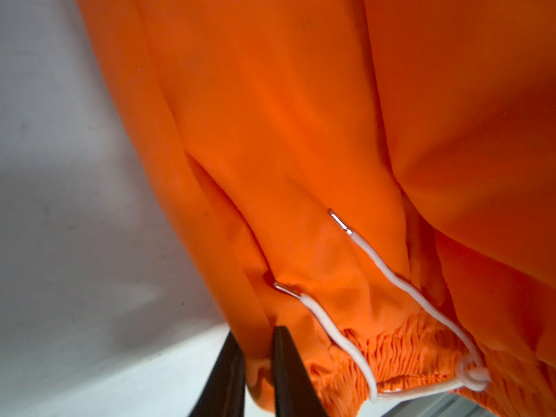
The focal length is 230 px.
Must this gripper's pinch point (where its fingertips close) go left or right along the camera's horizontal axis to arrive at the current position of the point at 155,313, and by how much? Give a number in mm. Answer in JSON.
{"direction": "left", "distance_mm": 52}

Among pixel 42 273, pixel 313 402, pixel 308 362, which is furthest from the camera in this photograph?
pixel 308 362

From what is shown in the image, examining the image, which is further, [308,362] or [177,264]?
[308,362]

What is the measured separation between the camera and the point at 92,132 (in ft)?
0.279

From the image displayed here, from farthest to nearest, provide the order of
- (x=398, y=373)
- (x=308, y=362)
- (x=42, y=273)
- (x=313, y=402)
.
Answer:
(x=398, y=373)
(x=308, y=362)
(x=42, y=273)
(x=313, y=402)

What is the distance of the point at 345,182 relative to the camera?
123 mm

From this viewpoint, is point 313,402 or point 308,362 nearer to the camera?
point 313,402

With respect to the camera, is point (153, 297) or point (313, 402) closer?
point (313, 402)

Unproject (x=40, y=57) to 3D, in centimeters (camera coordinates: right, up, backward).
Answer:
(-8.4, 5.0, -7.5)

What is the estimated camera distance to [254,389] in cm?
8.5

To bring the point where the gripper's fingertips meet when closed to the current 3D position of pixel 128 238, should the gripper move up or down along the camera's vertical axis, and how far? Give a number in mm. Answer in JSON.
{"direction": "up", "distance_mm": 37}

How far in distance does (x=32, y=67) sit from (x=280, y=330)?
0.125 m

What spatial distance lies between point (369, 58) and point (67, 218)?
0.149 meters

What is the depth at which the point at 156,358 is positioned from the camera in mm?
110

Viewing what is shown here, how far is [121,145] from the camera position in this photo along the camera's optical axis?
89 millimetres

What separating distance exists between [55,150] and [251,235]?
0.082 m

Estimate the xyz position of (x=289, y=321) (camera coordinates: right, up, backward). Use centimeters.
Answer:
(0.5, -5.5, -12.3)

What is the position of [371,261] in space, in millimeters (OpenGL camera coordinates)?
(54, -29, -141)

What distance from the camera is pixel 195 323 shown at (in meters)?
0.116

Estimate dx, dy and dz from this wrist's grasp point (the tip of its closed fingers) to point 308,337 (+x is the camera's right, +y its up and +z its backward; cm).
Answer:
(2.2, -1.6, -3.2)

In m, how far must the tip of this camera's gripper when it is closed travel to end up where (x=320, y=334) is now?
0.049

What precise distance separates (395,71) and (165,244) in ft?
0.421

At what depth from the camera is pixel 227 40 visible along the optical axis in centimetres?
8.6

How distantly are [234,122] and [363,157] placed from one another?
0.229 ft

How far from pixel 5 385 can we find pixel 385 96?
200 mm

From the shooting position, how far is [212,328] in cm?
12.0

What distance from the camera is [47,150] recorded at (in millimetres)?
80
